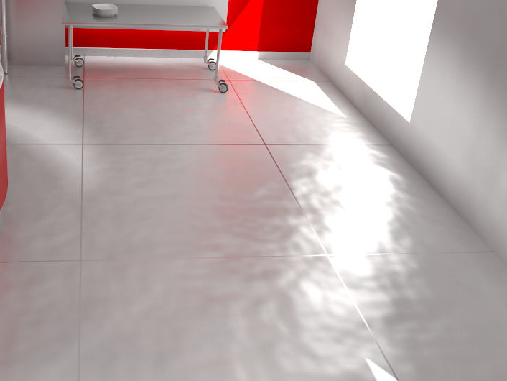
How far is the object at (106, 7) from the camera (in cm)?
614.3
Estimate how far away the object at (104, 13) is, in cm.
616.3
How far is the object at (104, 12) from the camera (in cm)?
615.9
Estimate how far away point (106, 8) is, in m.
6.137
